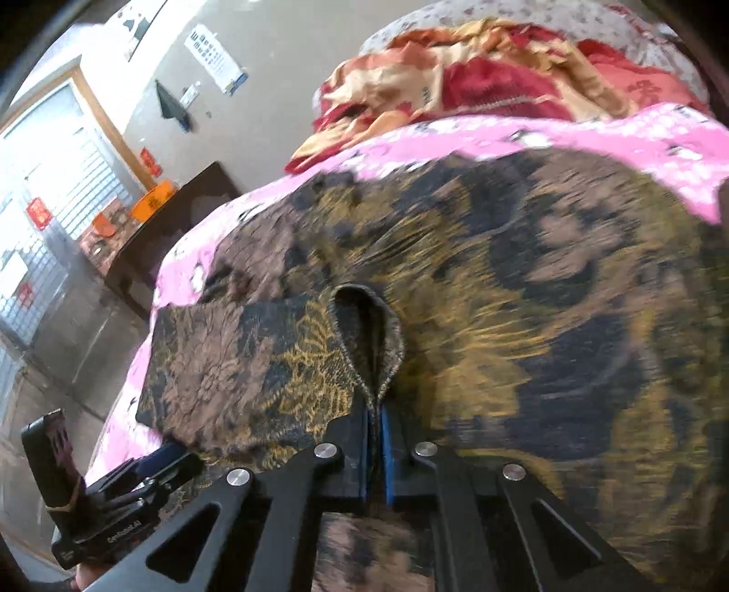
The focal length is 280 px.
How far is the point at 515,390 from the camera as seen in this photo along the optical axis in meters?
0.10

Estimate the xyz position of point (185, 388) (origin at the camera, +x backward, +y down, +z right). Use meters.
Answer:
(-0.199, 0.058, -0.155)

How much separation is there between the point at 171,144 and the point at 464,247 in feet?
6.83

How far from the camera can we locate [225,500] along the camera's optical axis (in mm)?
54

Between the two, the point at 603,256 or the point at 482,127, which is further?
the point at 482,127

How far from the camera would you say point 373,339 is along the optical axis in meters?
0.13

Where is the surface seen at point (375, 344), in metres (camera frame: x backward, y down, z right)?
(-0.129, 0.011, 0.004)

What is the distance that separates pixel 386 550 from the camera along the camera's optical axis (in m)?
0.09

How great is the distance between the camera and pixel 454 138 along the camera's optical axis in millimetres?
235

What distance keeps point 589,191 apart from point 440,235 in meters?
0.09

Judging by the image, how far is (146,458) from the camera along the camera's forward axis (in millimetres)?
167

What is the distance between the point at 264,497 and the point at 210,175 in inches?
69.42

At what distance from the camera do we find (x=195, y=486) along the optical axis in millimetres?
159

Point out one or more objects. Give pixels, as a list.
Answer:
- garment (365,337)

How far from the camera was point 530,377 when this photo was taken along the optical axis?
3.78 inches

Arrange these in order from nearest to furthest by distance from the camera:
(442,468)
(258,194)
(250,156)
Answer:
(442,468) → (258,194) → (250,156)

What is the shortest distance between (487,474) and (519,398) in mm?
40

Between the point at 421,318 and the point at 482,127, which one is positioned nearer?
the point at 421,318
